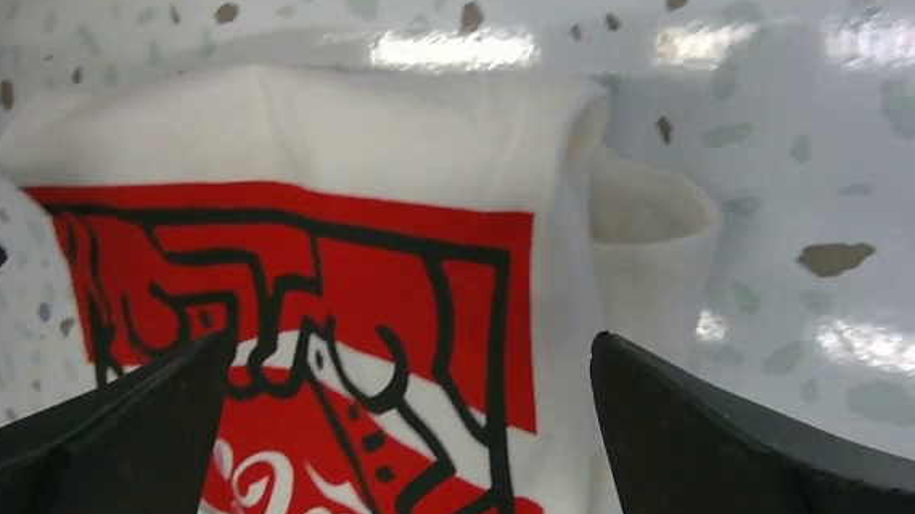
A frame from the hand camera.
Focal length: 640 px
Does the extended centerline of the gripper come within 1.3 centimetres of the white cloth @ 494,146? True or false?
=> false
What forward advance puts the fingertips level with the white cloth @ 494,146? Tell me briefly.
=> The white cloth @ 494,146: 5.6 centimetres.
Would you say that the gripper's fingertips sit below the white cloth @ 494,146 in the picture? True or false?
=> True.
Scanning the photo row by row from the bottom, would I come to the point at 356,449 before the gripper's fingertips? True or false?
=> True.
